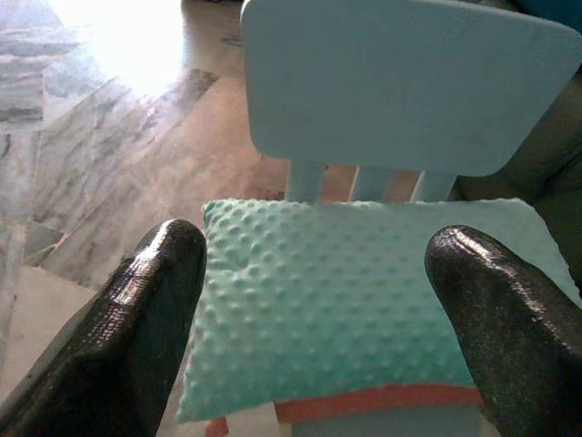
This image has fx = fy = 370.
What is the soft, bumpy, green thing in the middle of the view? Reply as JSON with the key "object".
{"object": "pillow"}

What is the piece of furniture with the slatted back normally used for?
It is normally used for sitting on.

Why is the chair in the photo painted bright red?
It isn't red; it's light blue.

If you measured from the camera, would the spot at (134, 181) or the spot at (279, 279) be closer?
Going with the spot at (279, 279).

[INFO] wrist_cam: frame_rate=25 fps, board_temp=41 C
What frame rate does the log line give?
25 fps

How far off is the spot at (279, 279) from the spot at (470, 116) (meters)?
Roughly 0.31 meters in a straight line.

